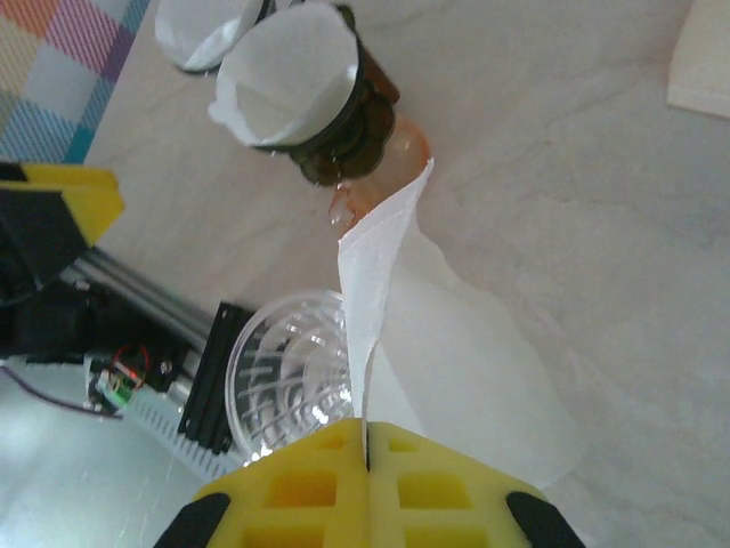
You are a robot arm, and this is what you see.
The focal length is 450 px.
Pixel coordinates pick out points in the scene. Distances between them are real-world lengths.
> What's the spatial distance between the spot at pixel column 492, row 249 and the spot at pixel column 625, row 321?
The distance is about 118 mm.
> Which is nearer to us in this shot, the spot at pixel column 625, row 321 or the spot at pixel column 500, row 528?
It looks like the spot at pixel column 500, row 528 is nearer.
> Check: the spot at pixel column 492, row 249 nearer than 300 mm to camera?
No.
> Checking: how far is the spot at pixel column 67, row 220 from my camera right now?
Close to 266 mm.
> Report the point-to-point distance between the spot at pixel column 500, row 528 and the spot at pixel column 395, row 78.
They're about 472 mm apart.
